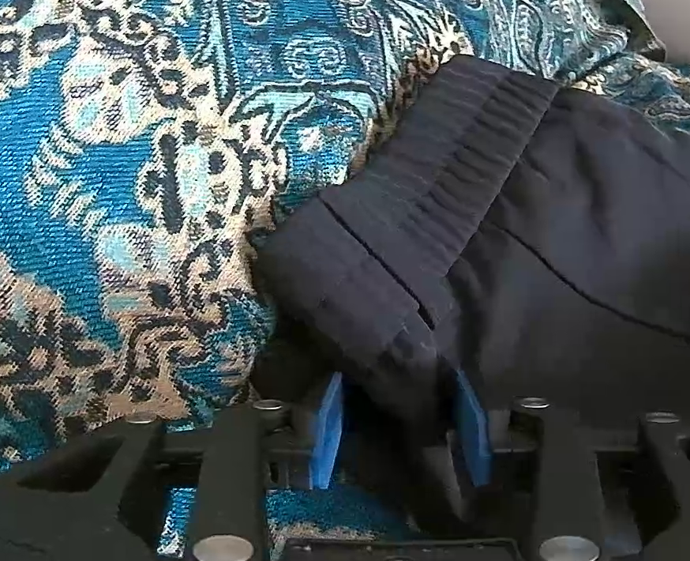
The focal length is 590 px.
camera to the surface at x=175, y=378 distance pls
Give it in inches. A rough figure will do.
6 inches
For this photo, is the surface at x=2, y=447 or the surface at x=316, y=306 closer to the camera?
the surface at x=2, y=447
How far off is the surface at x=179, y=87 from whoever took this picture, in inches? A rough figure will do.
6 inches
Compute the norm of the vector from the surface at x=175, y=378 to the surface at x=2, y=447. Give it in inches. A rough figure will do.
2 inches
